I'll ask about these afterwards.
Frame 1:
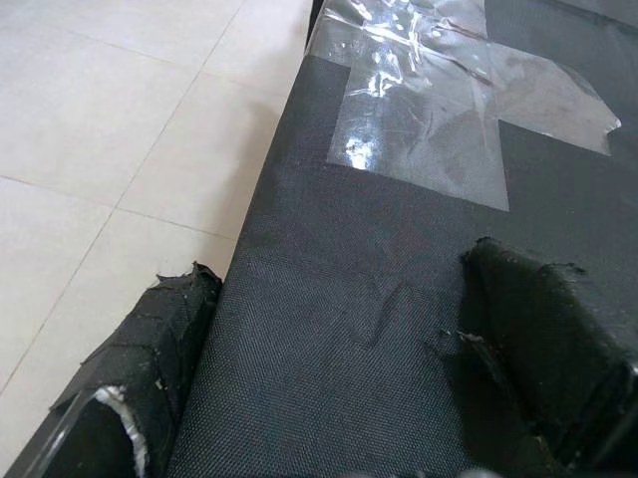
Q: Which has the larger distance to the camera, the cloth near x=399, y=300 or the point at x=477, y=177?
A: The point at x=477, y=177
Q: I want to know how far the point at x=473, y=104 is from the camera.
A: 0.152 m
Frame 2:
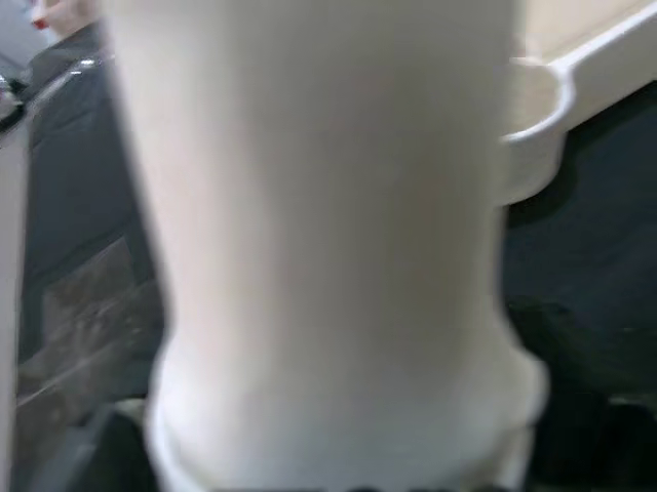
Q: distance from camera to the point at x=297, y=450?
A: 0.088 m
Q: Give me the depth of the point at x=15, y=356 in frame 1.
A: 0.676 m
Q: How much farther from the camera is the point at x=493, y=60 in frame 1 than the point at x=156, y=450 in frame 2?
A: 0.101 m
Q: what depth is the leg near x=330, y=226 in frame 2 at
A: 0.084 m
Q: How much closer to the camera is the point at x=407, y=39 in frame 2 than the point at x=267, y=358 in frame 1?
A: 0.029 m
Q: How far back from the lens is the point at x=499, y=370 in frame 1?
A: 0.089 m
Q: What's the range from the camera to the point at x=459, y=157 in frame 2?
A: 0.067 m
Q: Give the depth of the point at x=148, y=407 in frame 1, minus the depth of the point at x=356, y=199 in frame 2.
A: -0.023 m
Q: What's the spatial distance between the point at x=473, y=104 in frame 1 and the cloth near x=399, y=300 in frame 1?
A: 0.092 m
